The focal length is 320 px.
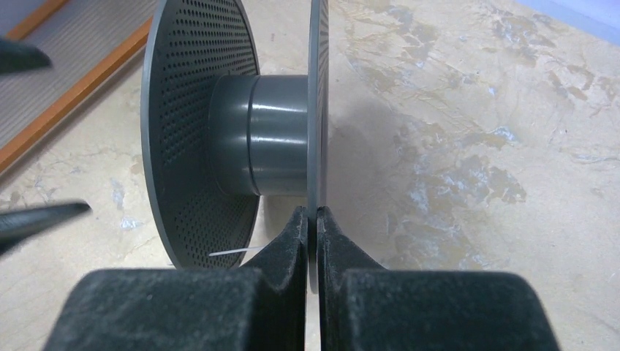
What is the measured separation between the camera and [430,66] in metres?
0.33

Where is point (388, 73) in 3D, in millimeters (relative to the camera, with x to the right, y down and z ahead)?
(77, -114, 337)

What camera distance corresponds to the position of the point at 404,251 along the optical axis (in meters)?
0.28

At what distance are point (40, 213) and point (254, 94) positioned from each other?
0.11 m

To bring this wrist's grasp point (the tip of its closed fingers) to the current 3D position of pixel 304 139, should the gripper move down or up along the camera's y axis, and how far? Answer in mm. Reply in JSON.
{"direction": "up", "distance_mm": 37}

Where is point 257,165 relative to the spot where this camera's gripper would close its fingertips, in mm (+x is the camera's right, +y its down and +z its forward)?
(-30, -23, 24)

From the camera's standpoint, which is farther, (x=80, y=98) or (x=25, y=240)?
(x=80, y=98)

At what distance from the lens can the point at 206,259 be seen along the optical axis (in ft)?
0.57

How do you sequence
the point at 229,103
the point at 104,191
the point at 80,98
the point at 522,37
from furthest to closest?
the point at 80,98
the point at 104,191
the point at 522,37
the point at 229,103

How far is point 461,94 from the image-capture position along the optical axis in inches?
12.36

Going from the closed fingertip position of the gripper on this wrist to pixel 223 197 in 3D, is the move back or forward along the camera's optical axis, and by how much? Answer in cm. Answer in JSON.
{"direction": "forward", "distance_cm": 4.2}

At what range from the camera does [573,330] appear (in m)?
0.24

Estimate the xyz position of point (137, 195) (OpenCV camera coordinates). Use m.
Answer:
(-0.193, 0.016, 0.343)

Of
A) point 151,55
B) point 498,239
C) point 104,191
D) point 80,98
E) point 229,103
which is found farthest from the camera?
point 80,98

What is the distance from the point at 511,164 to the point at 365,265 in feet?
0.86

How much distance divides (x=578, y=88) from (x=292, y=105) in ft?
0.96

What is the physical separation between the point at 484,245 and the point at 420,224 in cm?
5.4

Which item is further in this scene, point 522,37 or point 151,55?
point 522,37

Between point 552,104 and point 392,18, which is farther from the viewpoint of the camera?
point 392,18

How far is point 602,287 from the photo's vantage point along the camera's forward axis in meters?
0.24

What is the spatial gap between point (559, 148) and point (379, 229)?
176mm

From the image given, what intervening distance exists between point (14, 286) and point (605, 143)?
0.59 m

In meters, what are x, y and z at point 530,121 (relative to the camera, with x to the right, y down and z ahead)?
(0.200, -0.056, 0.293)

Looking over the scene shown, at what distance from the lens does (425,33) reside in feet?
1.13

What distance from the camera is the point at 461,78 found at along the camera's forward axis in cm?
32.0

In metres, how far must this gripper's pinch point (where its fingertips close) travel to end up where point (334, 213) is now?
0.15

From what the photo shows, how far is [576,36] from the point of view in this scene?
312mm
